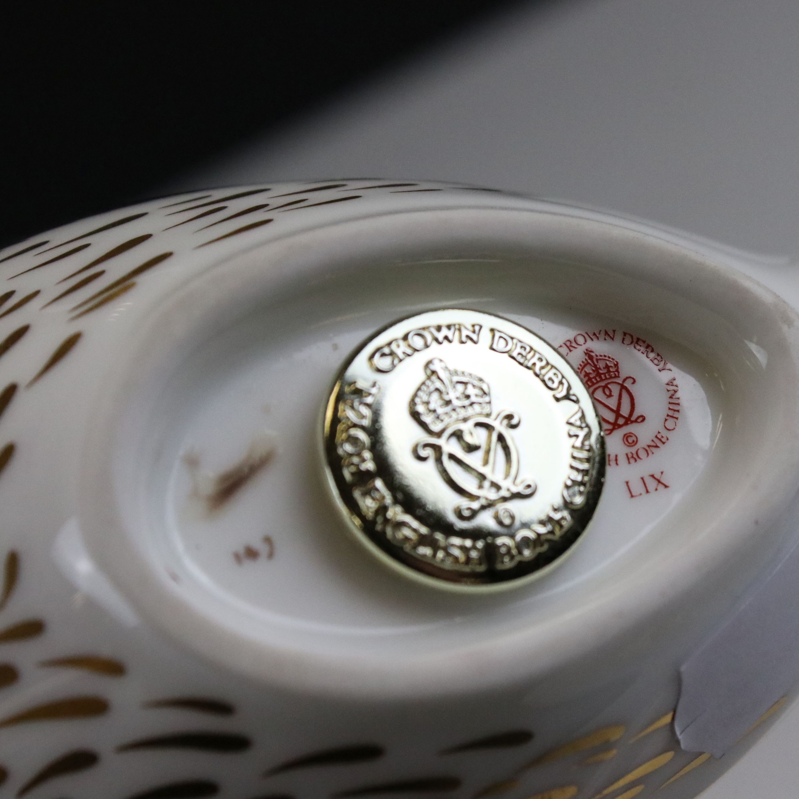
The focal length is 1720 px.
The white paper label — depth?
roughly 0.148 m

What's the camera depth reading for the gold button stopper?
roughly 0.137 m

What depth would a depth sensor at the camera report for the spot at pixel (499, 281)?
roughly 0.147 m

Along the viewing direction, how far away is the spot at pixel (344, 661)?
roughly 0.130 m

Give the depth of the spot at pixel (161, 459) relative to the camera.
roughly 0.135 m

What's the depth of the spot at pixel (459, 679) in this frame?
roughly 0.130 m

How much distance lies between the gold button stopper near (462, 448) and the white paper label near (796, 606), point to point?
roughly 0.033 m

